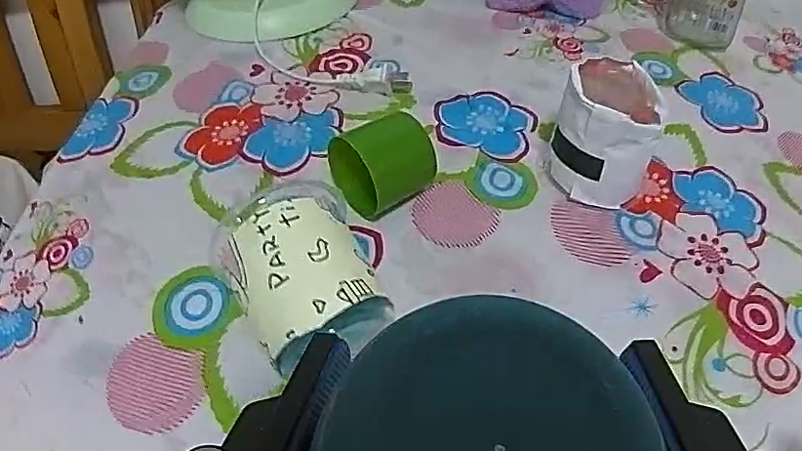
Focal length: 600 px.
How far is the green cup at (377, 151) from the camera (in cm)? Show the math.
Real size ≈ 5.0 cm
Endpoints: (364, 124), (402, 201)
Size in pixels = √((402 − 364)² + (201 − 124)²) = 86 px
Depth = focal length × real size / size in pixels = 600 × 5.0 / 86 = 34.9 cm
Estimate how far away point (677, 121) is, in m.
0.466
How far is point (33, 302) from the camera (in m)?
0.282
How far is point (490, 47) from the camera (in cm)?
52.4
